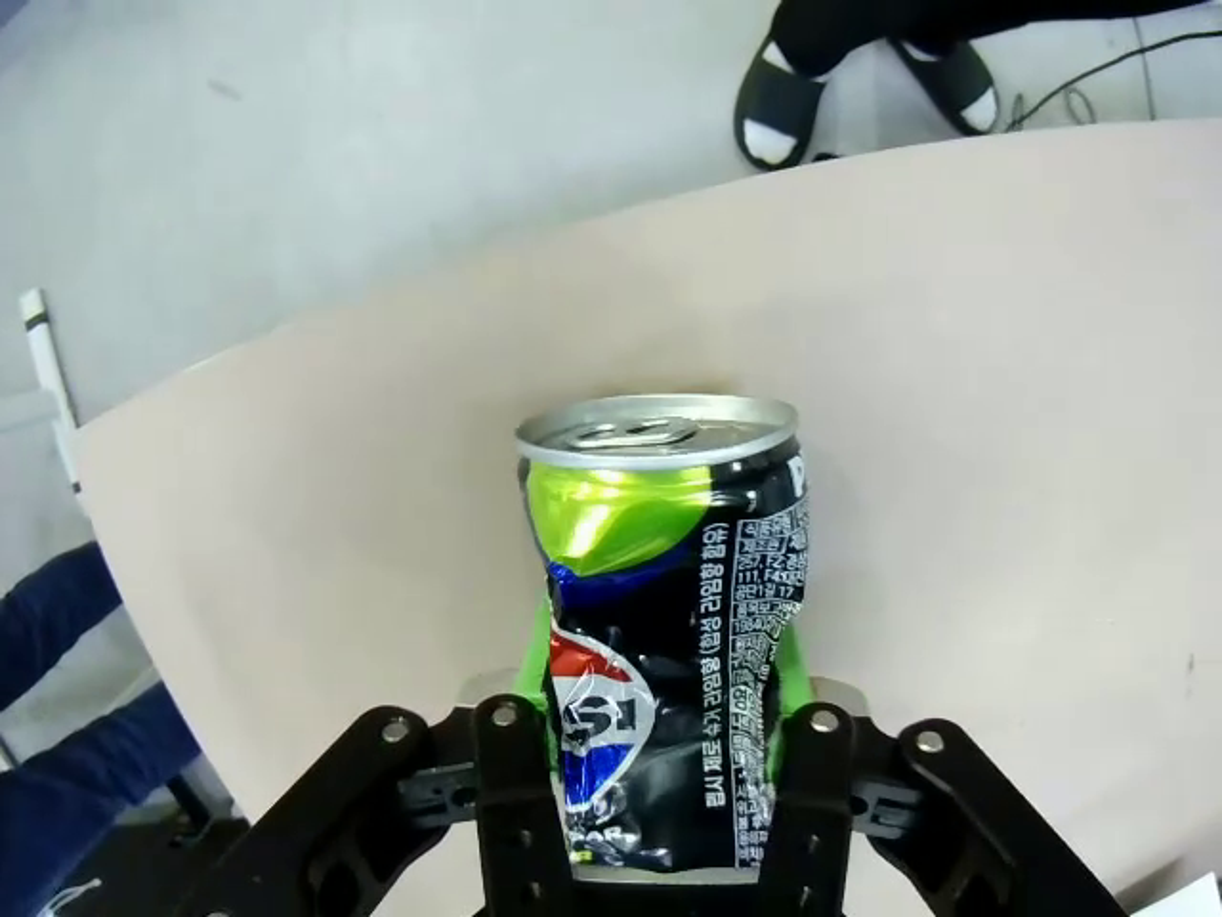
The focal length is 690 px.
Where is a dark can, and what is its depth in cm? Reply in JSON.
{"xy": [663, 497], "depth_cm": 10.7}
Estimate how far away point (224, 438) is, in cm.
16.2
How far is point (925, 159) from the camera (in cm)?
13.5
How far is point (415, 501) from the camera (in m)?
0.163
